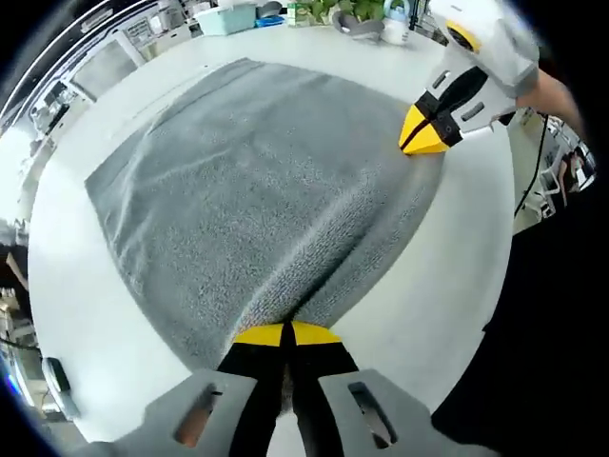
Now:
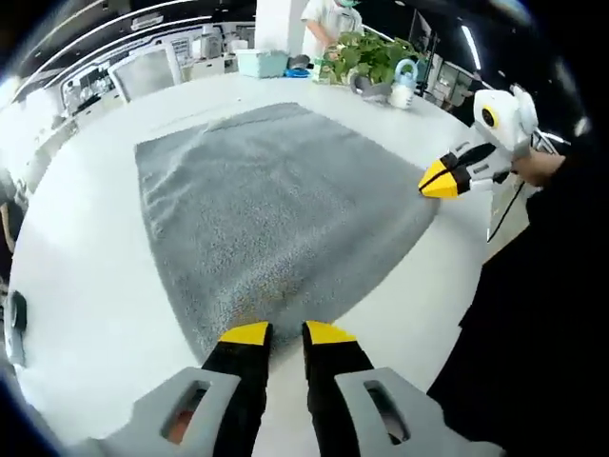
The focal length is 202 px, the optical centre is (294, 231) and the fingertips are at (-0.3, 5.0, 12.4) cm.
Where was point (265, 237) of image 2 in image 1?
[256, 260]
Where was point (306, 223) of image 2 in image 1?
[300, 224]
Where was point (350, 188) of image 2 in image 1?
[341, 157]
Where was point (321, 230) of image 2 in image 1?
[318, 228]
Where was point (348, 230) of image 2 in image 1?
[348, 217]
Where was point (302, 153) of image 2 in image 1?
[267, 123]
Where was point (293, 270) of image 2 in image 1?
[291, 292]
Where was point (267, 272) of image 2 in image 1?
[261, 303]
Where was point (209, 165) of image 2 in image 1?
[165, 177]
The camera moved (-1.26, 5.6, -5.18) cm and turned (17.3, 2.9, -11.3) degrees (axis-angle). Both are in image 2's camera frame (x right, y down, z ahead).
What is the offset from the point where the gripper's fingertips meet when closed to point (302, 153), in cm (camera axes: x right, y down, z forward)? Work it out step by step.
Same point in image 1: (267, 123)
Lens distortion: large, but it mostly cancels out here
Without the rotation = (267, 123) rotated by (-17.3, -2.9, 11.3) degrees = (274, 188)
Parallax in y = 188 - 153 = 35 px
Pixels from centre = 188 - 231 = -43 px
Depth = (focal length * move down - pixels from centre * move ahead) / parallax = (202 * 5.6 - (-43) * (-5.18)) / 35 = (1131.2 - 222.74) / 35 = 908.46 / 35 = 26.0 cm
Right of the camera: about 1.0 cm
Down from the camera: about -10.5 cm
Offset = (right, down, depth) - fingertips = (1.0, -10.5, 26.0) - (-0.3, 5.0, 12.4) = (1.3, -15.5, 13.6) cm
If I closed now, would that point be between the fingertips? no
